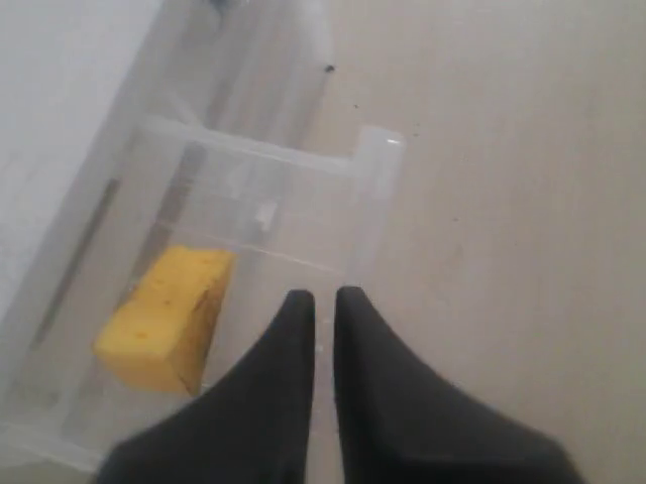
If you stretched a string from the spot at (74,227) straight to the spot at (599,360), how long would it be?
13.1 inches
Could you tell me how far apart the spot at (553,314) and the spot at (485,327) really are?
1.9 inches
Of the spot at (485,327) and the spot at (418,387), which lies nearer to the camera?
the spot at (418,387)
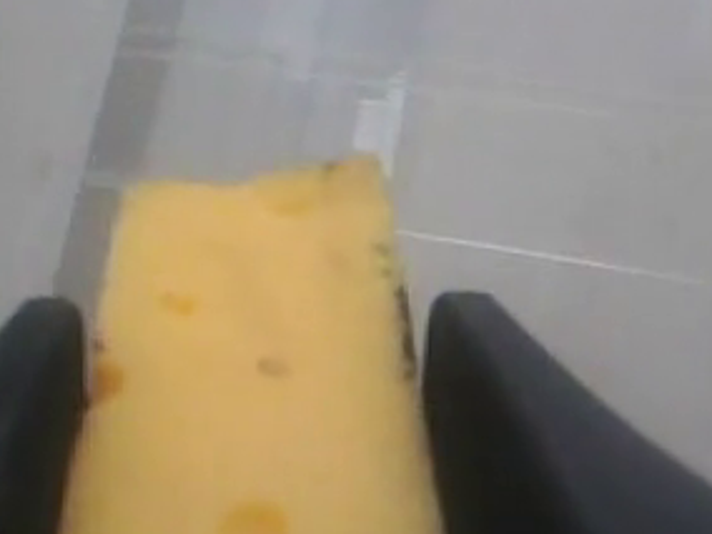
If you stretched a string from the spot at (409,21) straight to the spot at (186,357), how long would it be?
10.2 inches
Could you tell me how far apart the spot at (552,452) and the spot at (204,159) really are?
6.6 inches
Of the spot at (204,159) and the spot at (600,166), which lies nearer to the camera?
the spot at (204,159)
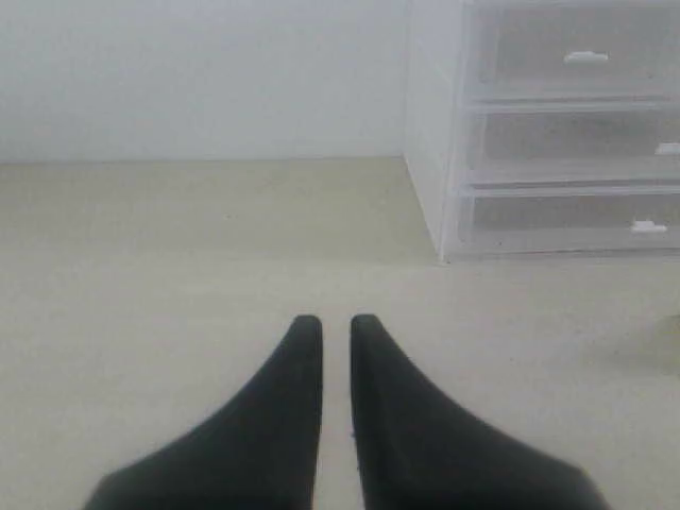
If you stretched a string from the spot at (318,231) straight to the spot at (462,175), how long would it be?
6.3 inches
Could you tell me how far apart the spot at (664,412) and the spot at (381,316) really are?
7.6 inches
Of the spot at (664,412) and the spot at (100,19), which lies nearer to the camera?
the spot at (664,412)
